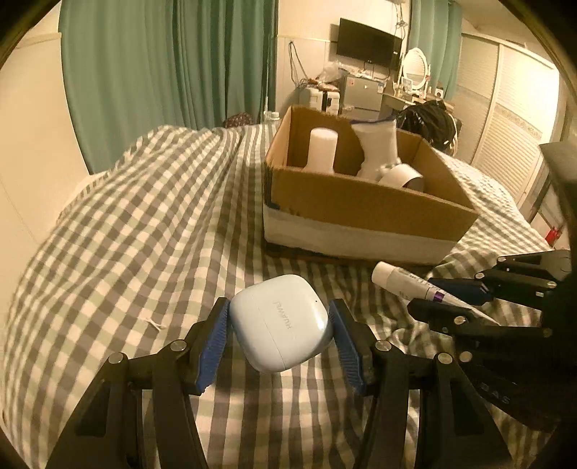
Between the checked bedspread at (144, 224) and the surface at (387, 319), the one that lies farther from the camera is the surface at (387, 319).
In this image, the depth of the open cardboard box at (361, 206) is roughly seventeen centimetres.
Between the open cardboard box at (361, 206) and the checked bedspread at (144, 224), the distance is nineteen centimetres.
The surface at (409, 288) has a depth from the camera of fourteen centimetres.
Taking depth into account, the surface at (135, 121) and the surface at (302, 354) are one hundred twenty-nine centimetres apart.
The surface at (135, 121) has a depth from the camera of eighty-four centimetres.
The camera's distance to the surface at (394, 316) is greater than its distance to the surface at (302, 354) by eleven centimetres.
